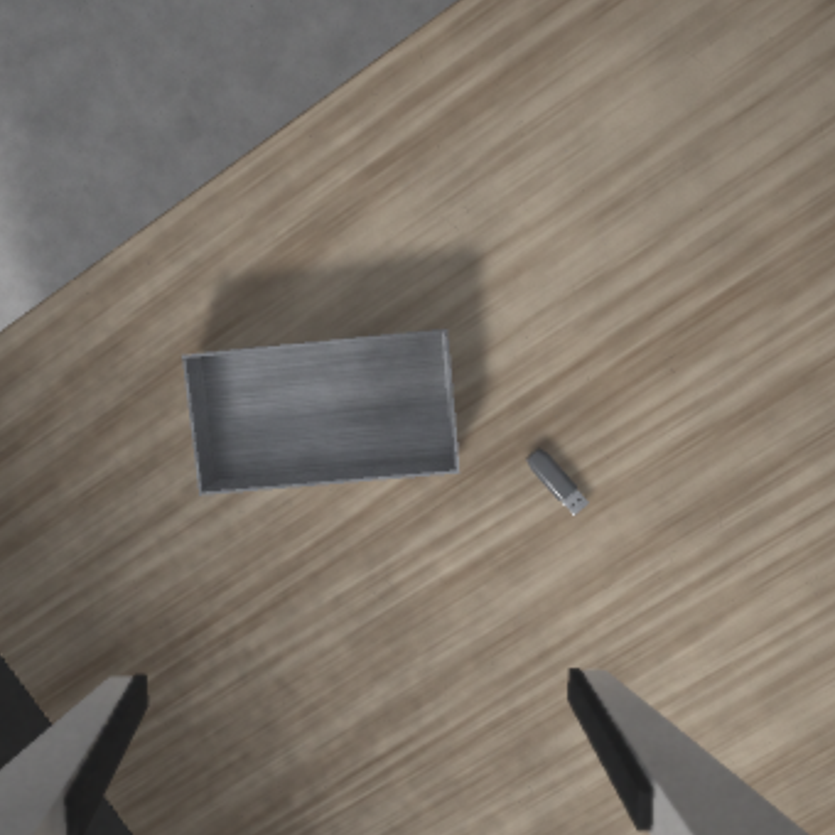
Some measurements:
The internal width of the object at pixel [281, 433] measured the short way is 0.08 metres.
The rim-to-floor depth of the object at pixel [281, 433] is 0.04 metres.
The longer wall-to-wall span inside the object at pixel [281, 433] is 0.15 metres.
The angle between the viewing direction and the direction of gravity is 7°.
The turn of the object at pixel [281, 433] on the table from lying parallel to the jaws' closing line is 5°.
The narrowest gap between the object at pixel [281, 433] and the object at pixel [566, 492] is 0.04 metres.
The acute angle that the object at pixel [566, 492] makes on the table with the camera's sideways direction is 49°.
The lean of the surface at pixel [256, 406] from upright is 90°.
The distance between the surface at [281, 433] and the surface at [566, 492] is 0.18 metres.
